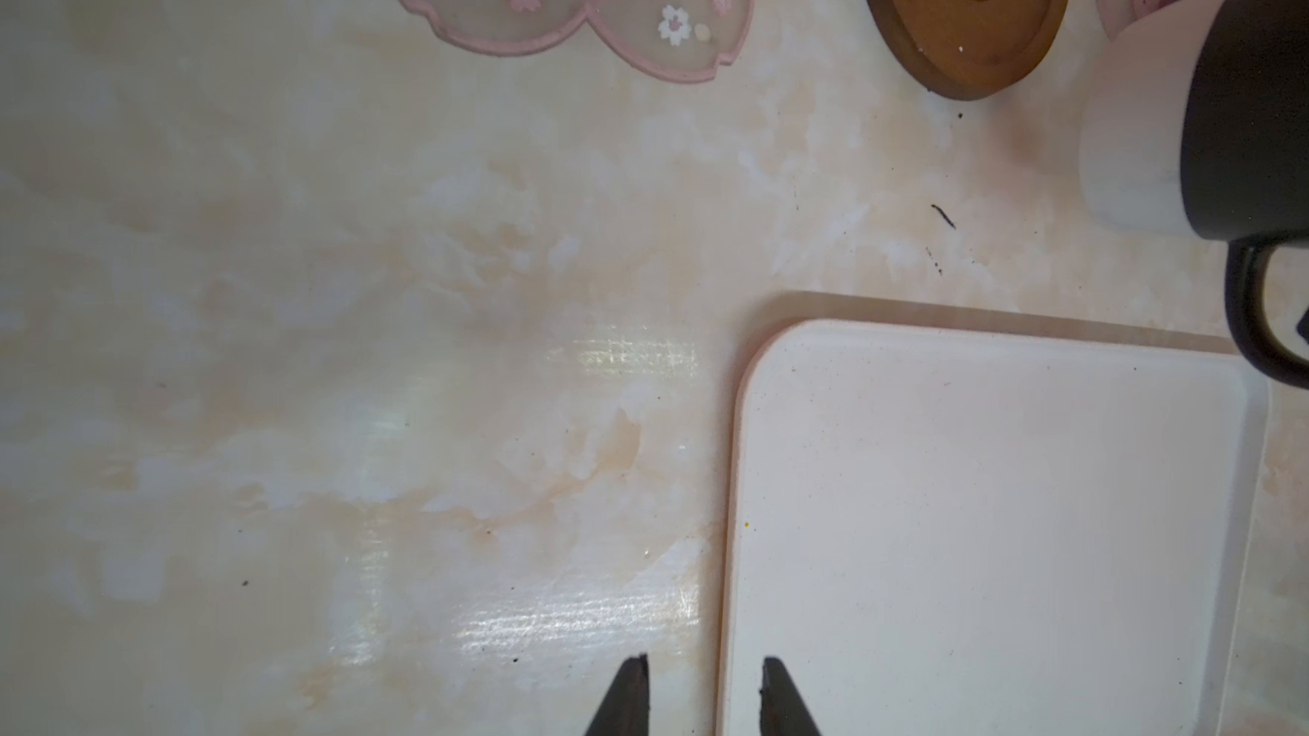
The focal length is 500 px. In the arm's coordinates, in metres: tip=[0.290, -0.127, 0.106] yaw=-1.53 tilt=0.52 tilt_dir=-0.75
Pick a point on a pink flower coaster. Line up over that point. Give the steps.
Pink flower coaster: at (524, 22)
Going straight down, the gripper lands at: (607, 518)
Error right in the image ≈ -0.022 m
Error up in the image ≈ 0.152 m
Image right, in the arm's axes = (cos(yaw), sin(yaw)) = (cos(-1.53), sin(-1.53)) = (0.041, -0.999)
Image up, in the arm's axes = (-sin(yaw), cos(yaw)) = (0.999, 0.041)
Move = error right · image right + error up · image up = -0.022 · (0.041, -0.999) + 0.152 · (0.999, 0.041) = (0.151, 0.028) m
New position = tip + move = (0.290, -0.127) + (0.151, 0.028) = (0.441, -0.099) m
Distance to move = √(0.151² + 0.028²) = 0.154 m
Lined up before moving (within 0.02 m)? 0.154 ≥ 0.02, so no
